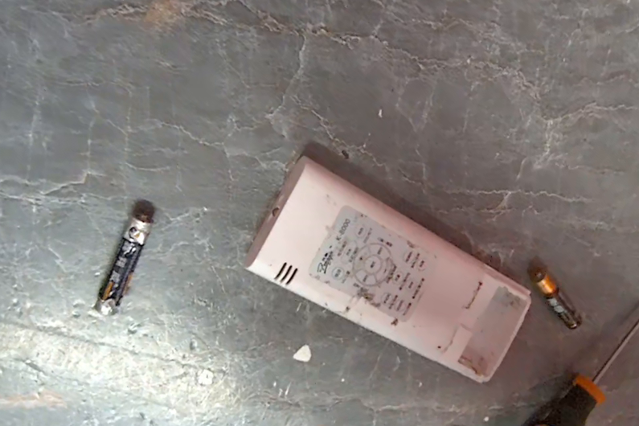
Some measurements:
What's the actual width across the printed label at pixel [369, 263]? 3.3 cm
